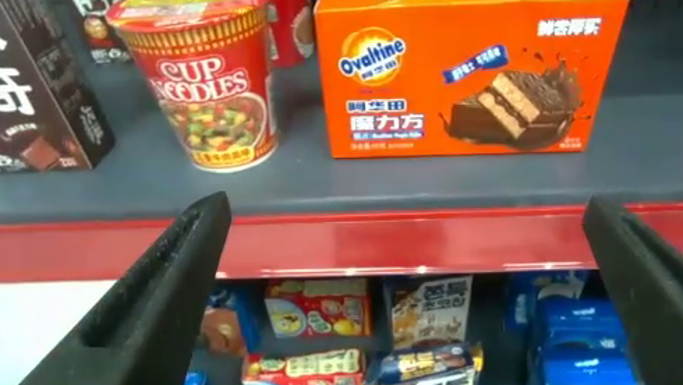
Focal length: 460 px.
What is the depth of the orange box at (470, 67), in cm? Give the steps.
Actual size: about 17.1 cm
Edges: (321, 72), (608, 64)
Size in pixels = sqrt((608 - 321)^2 + (72 - 64)^2) = 287 px
Depth = focal length * actual size / size in pixels = 460 * 17.1 / 287 = 27.4 cm
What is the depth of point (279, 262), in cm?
29.8
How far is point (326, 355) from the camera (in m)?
0.576
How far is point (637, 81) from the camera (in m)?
0.391
